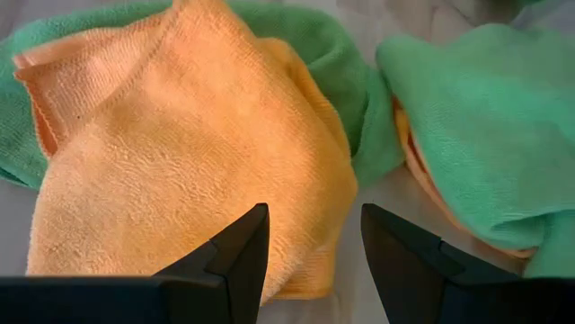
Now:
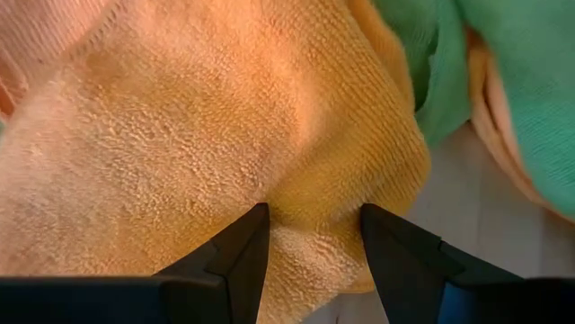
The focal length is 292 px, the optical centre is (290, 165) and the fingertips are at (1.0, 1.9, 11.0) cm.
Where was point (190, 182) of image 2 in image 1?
[178, 195]
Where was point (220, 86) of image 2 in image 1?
[201, 126]
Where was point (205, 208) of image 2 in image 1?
[186, 216]
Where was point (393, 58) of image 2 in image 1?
[329, 117]
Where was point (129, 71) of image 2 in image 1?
[140, 117]
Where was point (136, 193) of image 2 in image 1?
[138, 204]
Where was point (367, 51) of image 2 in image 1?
[307, 109]
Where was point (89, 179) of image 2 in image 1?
[108, 192]
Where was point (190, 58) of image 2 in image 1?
[182, 108]
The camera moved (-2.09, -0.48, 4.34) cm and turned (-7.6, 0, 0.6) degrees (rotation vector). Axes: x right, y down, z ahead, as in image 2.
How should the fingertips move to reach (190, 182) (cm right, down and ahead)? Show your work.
Match in image 1: (178, 195)
Lens distortion: small, but there's too little parallax to triangulate reliably
Depth by eye: about 9.8 cm
Right of the camera = (x - centre x) * depth / focal length = (190 - 290) * 9.8 / 292 = -3.4 cm
Down from the camera = (y - centre y) * depth / focal length = (182 - 165) * 9.8 / 292 = 0.6 cm
From the fingertips = (right, down, depth) - fingertips = (-3.4, 0.6, 9.8) - (1.0, 1.9, 11.0) = (-4.4, -1.3, -1.2) cm
Between the fingers? maybe
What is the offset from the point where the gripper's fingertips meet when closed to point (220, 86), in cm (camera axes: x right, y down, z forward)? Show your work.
Match in image 1: (201, 126)
Lens distortion: small
With the camera's turn undone = (201, 126) rotated by (7.6, 0, -0.6) degrees = (198, 87)
Parallax in x = 198 - 220 = -22 px
Pixels from centre = 198 - 290 = -92 px
Depth = (focal length * move right - pixels from centre * move ahead) / parallax = (292 * (-2.09) - (-92) * 4.34) / (-22) = (-610.28 - (-399.28)) / (-22) = -211 / (-22) = 9.6 cm
Right of the camera = (x - centre x) * depth / focal length = (220 - 290) * 9.6 / 292 = -2.3 cm
Down from the camera = (y - centre y) * depth / focal length = (86 - 165) * 9.6 / 292 = -2.6 cm
From the fingertips = (right, down, depth) - fingertips = (-2.3, -2.6, 9.6) - (1.0, 1.9, 11.0) = (-3.3, -4.5, -1.4) cm
Between the fingers? no
